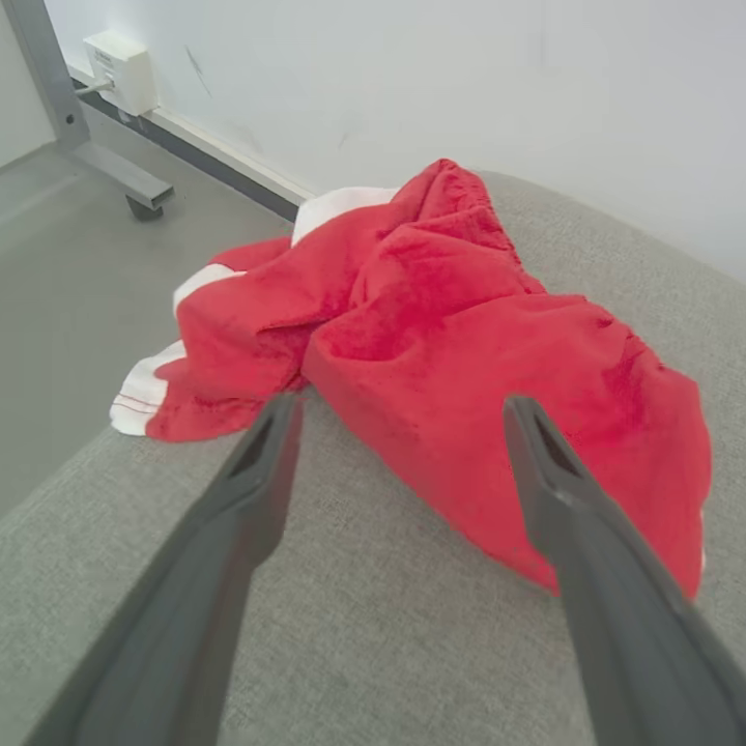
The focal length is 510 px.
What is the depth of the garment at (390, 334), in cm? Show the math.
Actual size: about 20.3 cm
Endpoints: (204, 267), (710, 451)
Apparent size = sqrt((710 - 204)^2 + (451 - 267)^2) = 538 px
Depth = focal length * actual size / apparent size = 510 * 20.3 / 538 = 19.2 cm
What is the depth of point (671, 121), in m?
0.422
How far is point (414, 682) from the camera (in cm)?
16.6
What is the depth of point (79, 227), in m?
0.766
